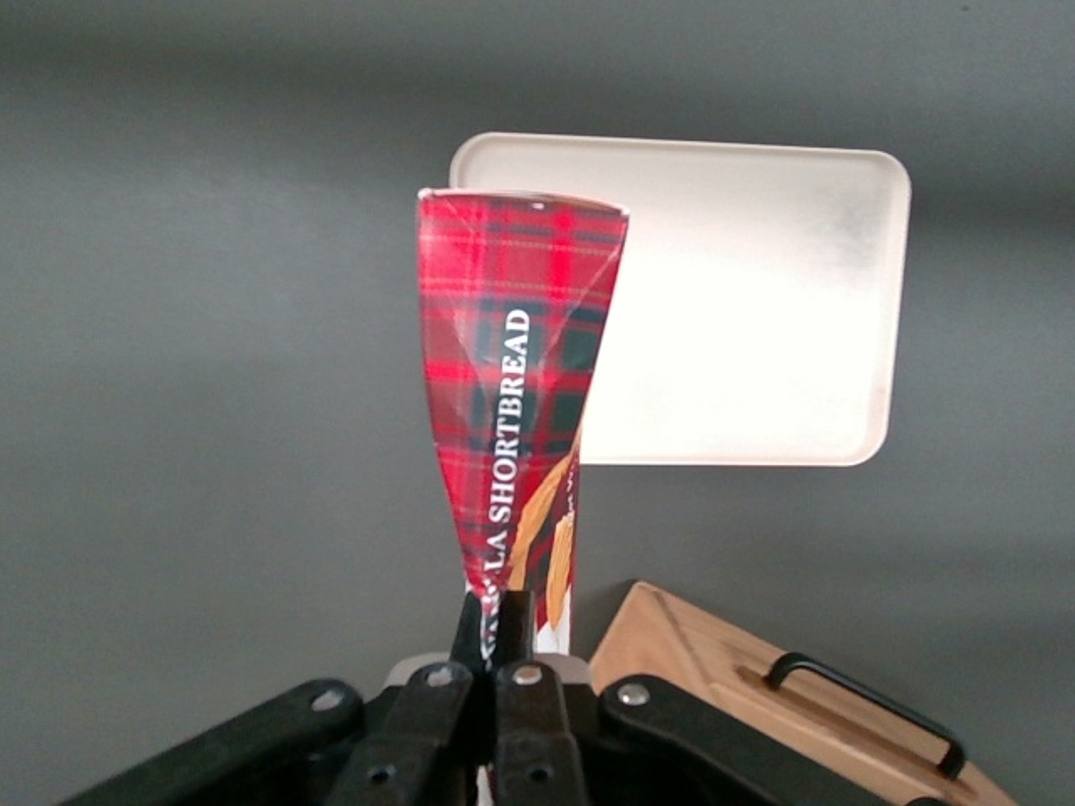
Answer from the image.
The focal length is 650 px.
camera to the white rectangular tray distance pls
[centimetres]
54.9 centimeters
